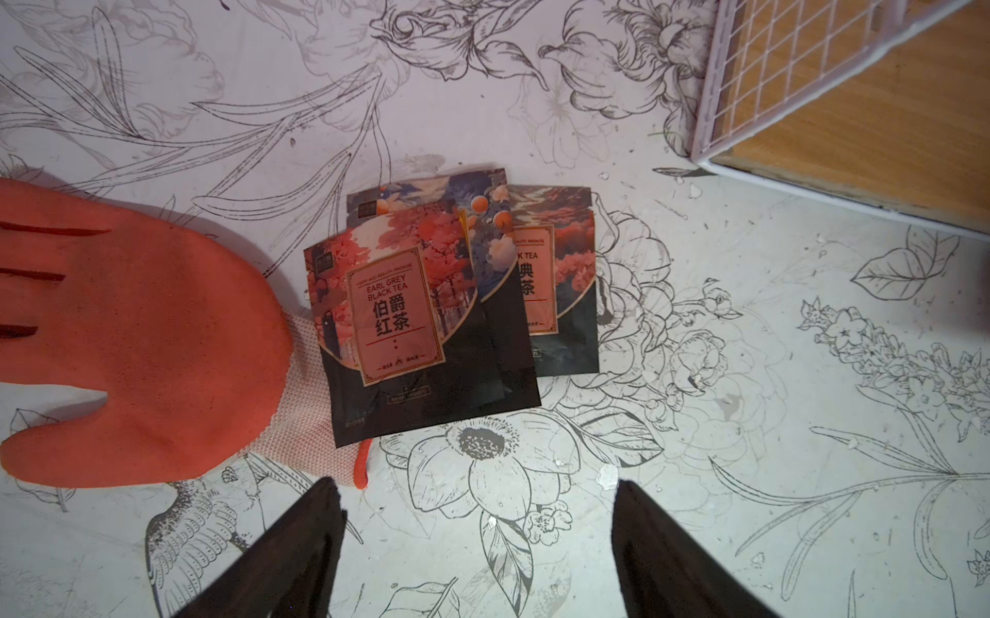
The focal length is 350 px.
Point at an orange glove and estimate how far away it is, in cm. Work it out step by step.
Position in the image: (133, 332)
Opposite edges: (146, 216), (146, 483)
Apparent size = 483 - 216 = 267 px
True size: about 11.4 cm
Depth = focal length * true size / apparent size = 350 * 11.4 / 267 = 14.9 cm
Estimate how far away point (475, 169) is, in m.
0.175
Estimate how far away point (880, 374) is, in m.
0.180
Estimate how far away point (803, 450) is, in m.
0.178
